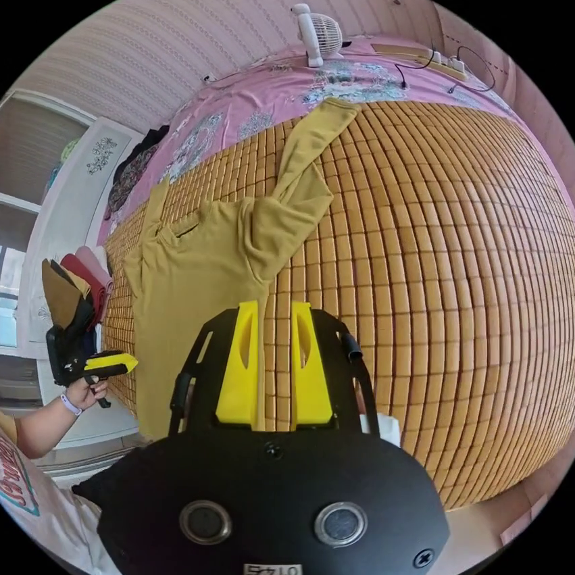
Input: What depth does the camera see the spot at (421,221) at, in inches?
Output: It's roughly 8.3 in from the lens.
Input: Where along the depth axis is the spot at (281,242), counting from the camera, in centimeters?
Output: 27.3 cm, roughly.
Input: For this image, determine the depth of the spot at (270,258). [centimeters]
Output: About 27.5 cm.
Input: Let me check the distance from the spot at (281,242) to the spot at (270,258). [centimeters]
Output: I'd say 2.8 cm.
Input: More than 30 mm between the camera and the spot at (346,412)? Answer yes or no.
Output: yes
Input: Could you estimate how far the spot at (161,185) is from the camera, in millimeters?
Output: It's about 517 mm away.
